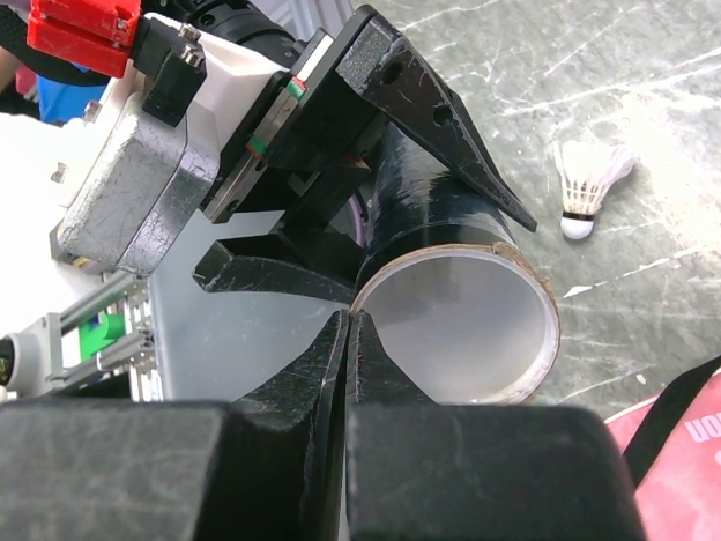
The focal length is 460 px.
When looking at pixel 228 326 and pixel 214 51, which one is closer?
pixel 214 51

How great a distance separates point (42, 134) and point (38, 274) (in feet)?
2.727

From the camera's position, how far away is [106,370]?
789mm

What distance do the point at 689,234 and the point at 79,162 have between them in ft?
1.380

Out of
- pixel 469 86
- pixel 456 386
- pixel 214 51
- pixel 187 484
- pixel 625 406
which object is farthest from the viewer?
pixel 469 86

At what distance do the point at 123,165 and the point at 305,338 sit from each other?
18.79 inches

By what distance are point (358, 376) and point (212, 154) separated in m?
0.067

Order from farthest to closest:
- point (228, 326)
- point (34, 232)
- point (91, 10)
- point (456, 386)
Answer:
point (34, 232)
point (228, 326)
point (456, 386)
point (91, 10)

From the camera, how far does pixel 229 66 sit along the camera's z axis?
137 mm

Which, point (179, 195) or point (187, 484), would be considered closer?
point (187, 484)

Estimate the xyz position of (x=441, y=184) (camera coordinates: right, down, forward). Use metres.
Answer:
(0.033, -0.035, 0.185)

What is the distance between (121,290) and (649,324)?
2.550 feet

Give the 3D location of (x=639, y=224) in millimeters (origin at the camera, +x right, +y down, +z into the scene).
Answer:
(240, -39, 382)

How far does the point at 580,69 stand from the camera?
427mm

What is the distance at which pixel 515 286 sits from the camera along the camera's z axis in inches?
5.58

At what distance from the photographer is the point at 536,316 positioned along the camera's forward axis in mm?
143

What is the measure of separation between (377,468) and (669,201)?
0.434 metres

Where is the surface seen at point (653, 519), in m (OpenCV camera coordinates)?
(0.209, 0.177, 0.319)

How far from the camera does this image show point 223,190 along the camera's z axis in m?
0.170

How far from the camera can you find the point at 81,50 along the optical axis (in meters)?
0.095

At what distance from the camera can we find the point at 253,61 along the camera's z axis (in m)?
0.144

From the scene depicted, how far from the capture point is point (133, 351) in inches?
29.07
